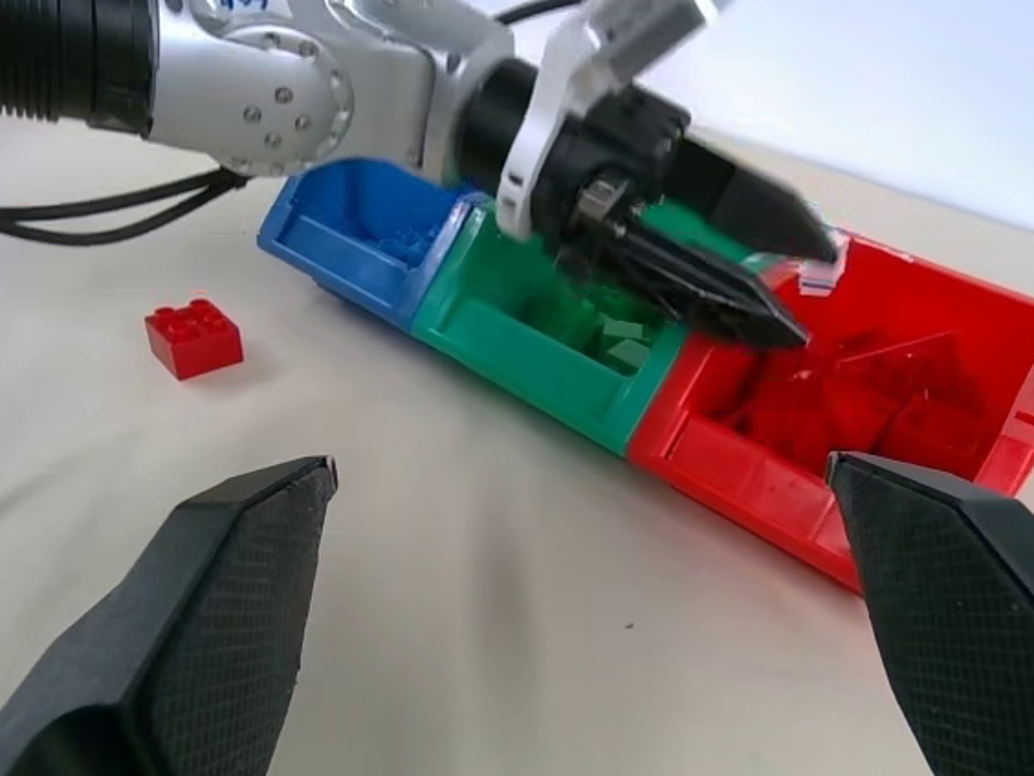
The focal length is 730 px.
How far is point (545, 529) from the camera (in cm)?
27.4
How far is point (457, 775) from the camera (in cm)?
19.5
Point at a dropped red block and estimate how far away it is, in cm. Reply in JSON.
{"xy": [193, 340], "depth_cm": 32.4}
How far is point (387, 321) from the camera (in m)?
0.35
